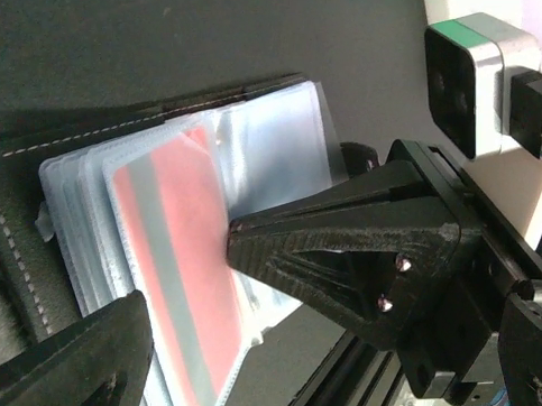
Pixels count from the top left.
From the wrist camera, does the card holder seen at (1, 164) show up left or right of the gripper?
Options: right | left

left

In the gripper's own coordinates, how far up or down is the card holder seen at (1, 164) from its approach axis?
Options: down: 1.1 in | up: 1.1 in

up: 1.1 in

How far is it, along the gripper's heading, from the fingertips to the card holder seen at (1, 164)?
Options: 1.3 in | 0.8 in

0.8 in

